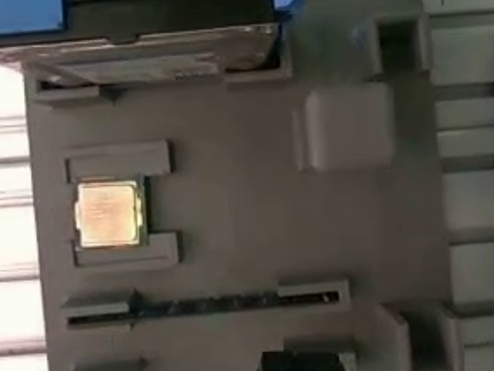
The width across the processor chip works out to 0.035 metres.
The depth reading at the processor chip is 0.353 metres.
